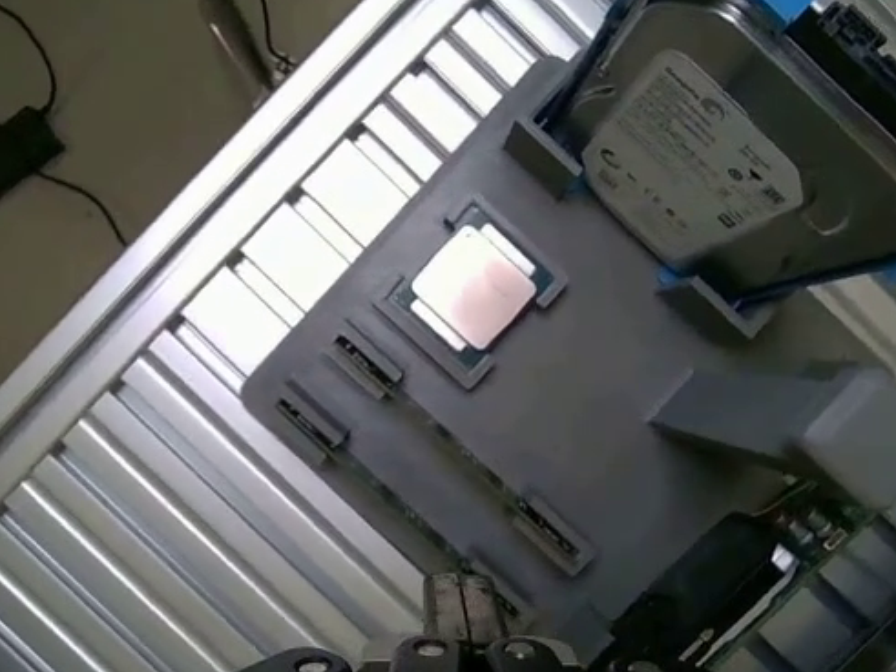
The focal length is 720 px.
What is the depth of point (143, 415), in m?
0.33
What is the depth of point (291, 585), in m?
0.33
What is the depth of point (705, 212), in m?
0.25
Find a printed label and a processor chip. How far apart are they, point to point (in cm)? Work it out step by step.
Printed label: pixel (679, 159), depth ≈ 23.4 cm
Processor chip: pixel (477, 283), depth ≈ 30.3 cm
Gap in the image plane ≈ 6.6 cm
Depth gap = 30.3 - 23.4 = 6.9 cm
Total distance = √(gap in the image plane² + depth gap²) = √(6.6² + 6.9²) = 9.5 cm
